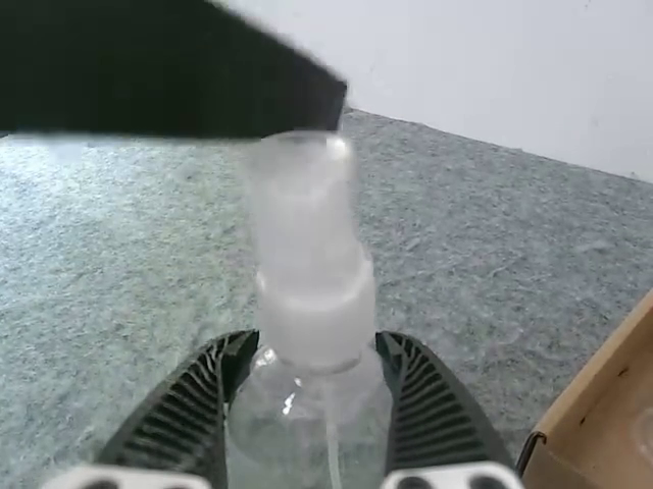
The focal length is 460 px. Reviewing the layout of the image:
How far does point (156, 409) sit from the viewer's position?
90mm

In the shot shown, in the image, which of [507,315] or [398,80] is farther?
[398,80]

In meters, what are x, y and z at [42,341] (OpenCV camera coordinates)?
(-0.164, 0.054, 0.259)

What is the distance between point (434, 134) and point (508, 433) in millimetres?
273

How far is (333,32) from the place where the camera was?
1.526 ft

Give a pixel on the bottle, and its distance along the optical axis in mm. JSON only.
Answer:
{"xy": [305, 296], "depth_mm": 115}

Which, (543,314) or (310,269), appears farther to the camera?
(543,314)

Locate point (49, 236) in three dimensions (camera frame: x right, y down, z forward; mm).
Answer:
(-203, -6, 328)

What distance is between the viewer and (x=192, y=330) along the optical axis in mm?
258

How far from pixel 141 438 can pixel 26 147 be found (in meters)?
0.447

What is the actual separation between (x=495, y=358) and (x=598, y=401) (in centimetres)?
4.8

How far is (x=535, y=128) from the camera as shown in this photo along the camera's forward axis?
0.384m

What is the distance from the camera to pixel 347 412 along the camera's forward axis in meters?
0.125

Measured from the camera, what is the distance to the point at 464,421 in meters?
0.088

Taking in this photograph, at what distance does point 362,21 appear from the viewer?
0.437m

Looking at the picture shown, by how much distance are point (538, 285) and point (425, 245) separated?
7.0cm

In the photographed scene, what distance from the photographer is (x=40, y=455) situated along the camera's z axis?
210 mm
